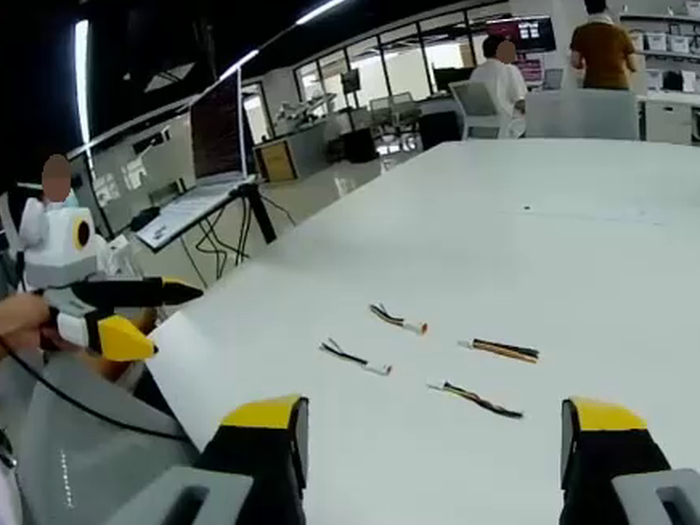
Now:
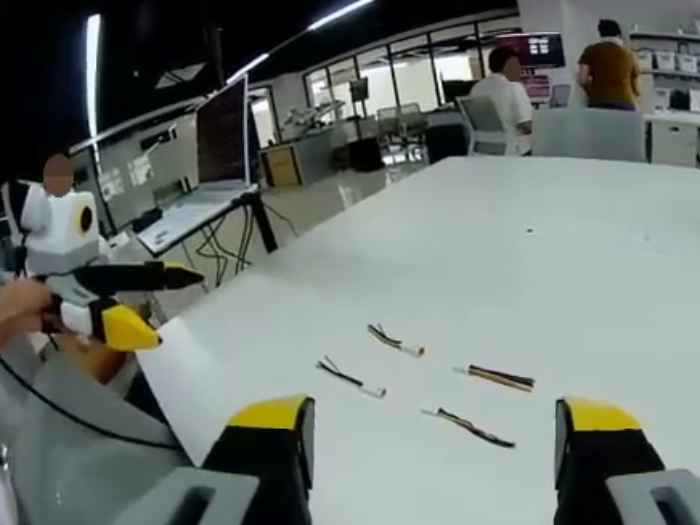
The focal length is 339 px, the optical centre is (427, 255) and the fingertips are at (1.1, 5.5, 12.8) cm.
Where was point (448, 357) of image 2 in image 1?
[451, 332]
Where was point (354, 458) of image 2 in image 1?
[360, 436]
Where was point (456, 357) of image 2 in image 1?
[459, 332]
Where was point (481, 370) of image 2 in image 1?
[485, 344]
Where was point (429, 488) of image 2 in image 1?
[437, 463]
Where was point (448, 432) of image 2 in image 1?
[453, 406]
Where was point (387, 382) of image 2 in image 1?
[392, 360]
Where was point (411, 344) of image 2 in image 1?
[414, 321]
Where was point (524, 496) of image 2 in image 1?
[532, 467]
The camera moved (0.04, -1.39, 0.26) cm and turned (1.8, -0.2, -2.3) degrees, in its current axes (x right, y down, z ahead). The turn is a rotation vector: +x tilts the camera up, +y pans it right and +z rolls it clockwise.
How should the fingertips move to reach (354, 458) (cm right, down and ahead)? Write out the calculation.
Match in image 1: (360, 436)
Lens distortion: too large to triangulate
Estimated depth ≈ 25.6 cm
Right of the camera ≈ -6.5 cm
Down from the camera ≈ 18.0 cm
Offset = (right, down, depth) − fingertips = (-6.5, 18.0, 25.6) − (1.1, 5.5, 12.8) = (-7.6, 12.5, 12.8) cm
If I closed now, would that point be between the fingertips? no
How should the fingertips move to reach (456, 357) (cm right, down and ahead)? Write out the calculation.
Match in image 1: (459, 332)
Lens distortion: too large to triangulate
Estimated depth ≈ 35.7 cm
Right of the camera ≈ 3.2 cm
Down from the camera ≈ 11.1 cm
Offset = (right, down, depth) − fingertips = (3.2, 11.1, 35.7) − (1.1, 5.5, 12.8) = (2.1, 5.6, 22.9) cm
If I closed now, would that point be between the fingertips? no
